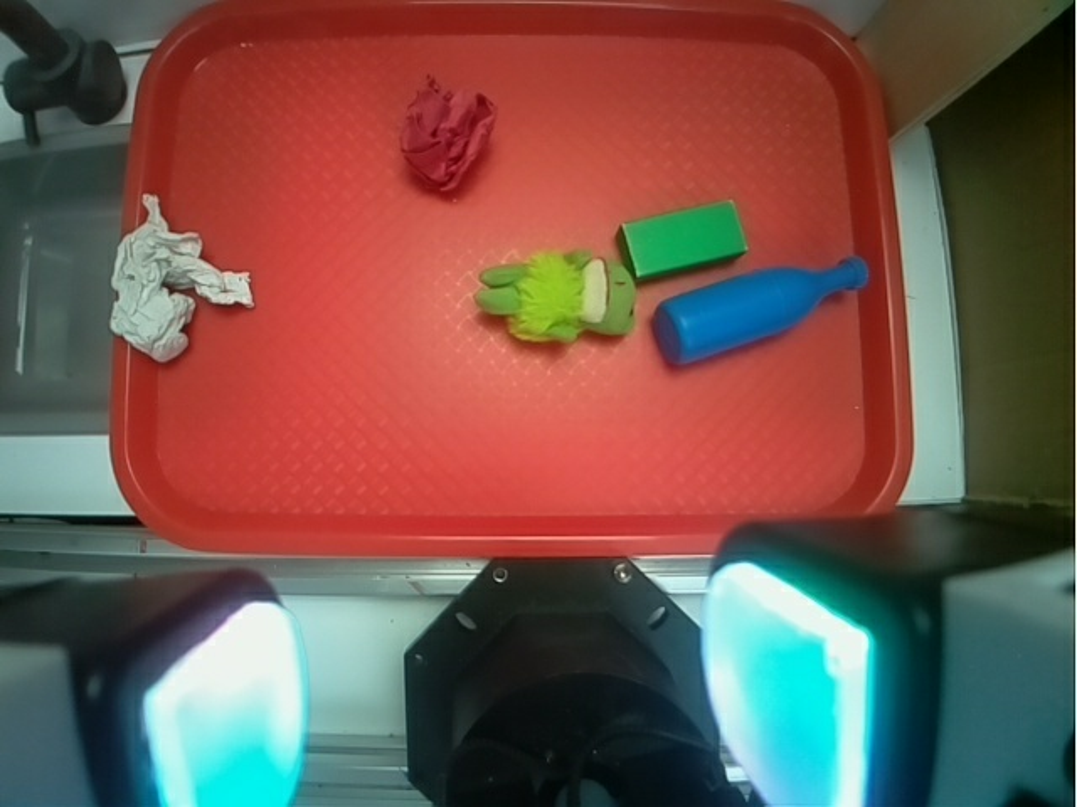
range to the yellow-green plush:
25.4 centimetres
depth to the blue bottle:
26.2 centimetres
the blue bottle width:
3.4 centimetres
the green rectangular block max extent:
6.4 centimetres
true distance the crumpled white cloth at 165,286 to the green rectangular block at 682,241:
25.5 centimetres
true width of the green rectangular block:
3.0 centimetres
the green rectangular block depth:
27.3 centimetres
